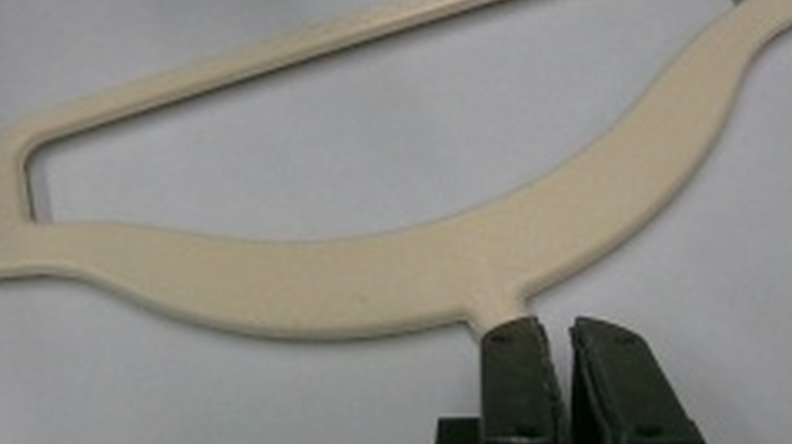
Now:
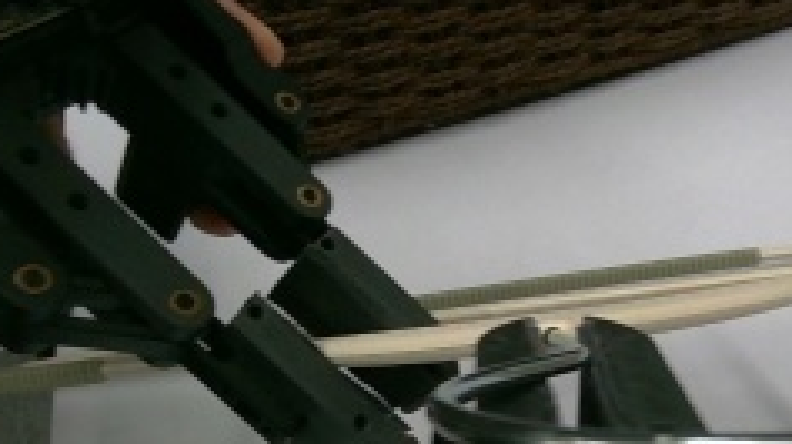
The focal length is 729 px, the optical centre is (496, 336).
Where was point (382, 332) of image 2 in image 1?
moved
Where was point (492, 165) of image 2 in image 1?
out of view
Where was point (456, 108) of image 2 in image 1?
out of view
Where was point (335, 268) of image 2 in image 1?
moved
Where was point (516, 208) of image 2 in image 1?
out of view
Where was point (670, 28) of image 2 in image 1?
out of view
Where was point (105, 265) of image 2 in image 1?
moved
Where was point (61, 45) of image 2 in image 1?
out of view
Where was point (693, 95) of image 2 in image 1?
out of view
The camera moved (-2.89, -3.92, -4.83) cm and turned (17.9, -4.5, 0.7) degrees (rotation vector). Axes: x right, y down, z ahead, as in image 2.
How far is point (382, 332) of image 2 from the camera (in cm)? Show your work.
In image 1: it moved, so can't triangulate
Estimated depth ≈ 14.3 cm
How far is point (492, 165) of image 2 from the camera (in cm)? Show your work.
In image 1: out of view, so can't triangulate
Estimated depth ≈ 30.3 cm
